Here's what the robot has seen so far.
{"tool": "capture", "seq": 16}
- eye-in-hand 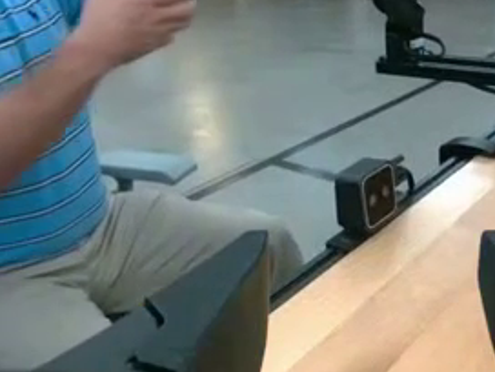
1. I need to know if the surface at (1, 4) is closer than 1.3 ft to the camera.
no
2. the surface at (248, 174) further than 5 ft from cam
yes
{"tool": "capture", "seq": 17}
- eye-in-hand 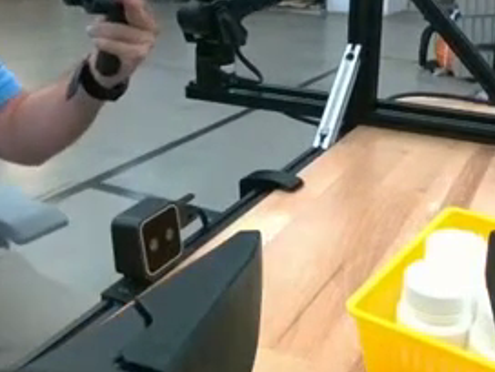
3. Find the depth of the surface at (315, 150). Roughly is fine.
about 2 ft
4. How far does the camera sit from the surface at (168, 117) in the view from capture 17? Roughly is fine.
about 12 ft
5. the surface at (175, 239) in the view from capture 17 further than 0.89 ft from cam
yes
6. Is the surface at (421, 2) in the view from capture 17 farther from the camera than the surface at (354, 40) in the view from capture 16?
no
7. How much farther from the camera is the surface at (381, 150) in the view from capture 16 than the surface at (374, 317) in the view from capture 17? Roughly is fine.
8 ft
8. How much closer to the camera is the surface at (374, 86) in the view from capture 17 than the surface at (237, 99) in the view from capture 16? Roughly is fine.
10 ft
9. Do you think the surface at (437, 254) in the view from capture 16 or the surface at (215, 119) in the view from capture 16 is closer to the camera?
the surface at (437, 254) in the view from capture 16
